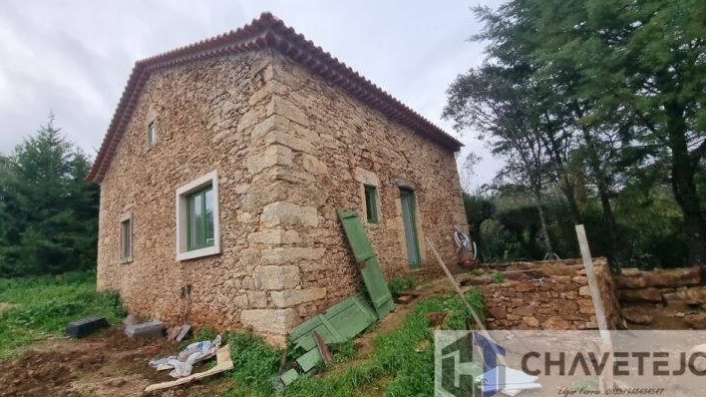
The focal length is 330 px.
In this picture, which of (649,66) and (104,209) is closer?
(649,66)

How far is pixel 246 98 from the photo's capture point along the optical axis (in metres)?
5.31

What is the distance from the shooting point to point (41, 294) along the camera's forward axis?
10.4 meters

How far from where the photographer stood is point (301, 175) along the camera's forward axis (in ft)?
16.3

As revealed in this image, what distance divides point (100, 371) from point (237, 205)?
3225mm

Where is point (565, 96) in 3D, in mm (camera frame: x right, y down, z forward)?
(2935, -1411, 4594)

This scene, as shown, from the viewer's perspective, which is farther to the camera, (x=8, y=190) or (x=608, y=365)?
(x=8, y=190)

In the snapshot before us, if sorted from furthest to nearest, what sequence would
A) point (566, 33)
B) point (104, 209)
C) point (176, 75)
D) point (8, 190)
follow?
point (8, 190) → point (104, 209) → point (176, 75) → point (566, 33)

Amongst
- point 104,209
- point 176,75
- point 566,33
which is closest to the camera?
point 566,33

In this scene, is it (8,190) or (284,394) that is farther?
(8,190)

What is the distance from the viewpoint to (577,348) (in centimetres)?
422

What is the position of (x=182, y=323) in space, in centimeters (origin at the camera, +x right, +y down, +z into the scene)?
(-318, 233, 605)

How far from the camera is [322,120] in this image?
563 cm

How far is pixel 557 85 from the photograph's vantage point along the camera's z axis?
4692 millimetres

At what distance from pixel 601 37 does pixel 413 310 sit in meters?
4.28

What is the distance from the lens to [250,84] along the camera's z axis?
5.27 metres

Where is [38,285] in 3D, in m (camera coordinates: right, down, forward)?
(-12.21, 3.38, 12.50)

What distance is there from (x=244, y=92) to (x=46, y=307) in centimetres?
801

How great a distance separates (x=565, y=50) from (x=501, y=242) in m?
8.06

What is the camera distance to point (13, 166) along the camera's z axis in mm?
14683

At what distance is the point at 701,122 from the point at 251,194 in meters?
5.11

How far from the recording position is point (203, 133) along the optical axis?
6025mm

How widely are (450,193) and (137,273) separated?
837 cm
